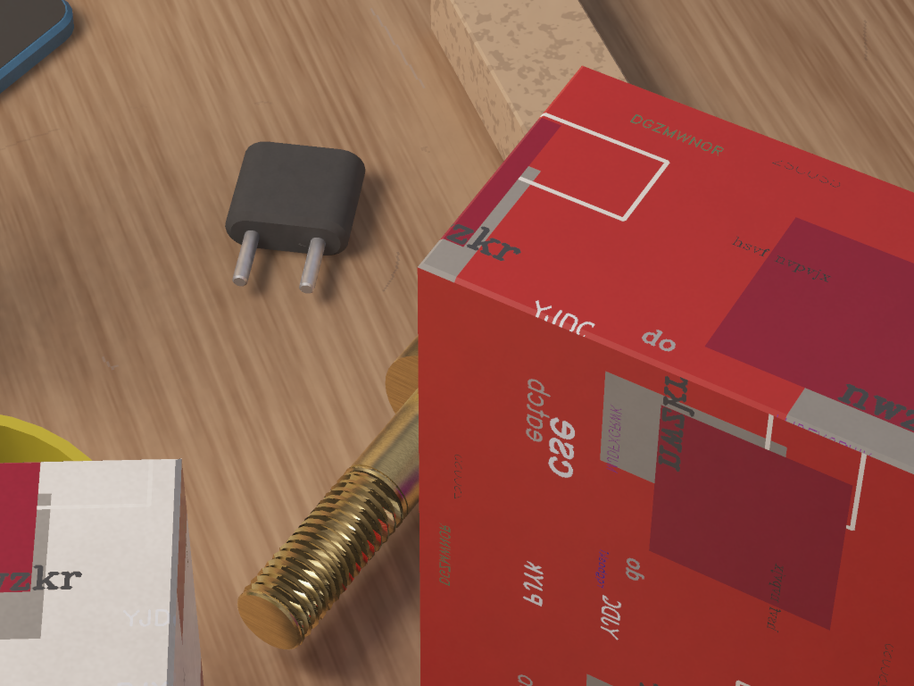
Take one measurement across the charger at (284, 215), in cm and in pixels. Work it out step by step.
Real size ≈ 3.5 cm
Edge pixels: (231, 203), (350, 232)
Size in the image = √((350 - 231)² + (232 - 203)²) = 122 px
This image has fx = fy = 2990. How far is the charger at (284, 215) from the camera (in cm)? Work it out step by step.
Distance from the camera = focal length · real size / size in the image = 2990 · 3.5 / 122 = 85.8 cm
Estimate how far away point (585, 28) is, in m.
0.880
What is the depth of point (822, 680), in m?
0.569
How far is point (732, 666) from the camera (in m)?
0.581
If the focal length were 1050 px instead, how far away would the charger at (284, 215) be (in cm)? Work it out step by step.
Distance from the camera = focal length · real size / size in the image = 1050 · 3.5 / 122 = 30.1 cm
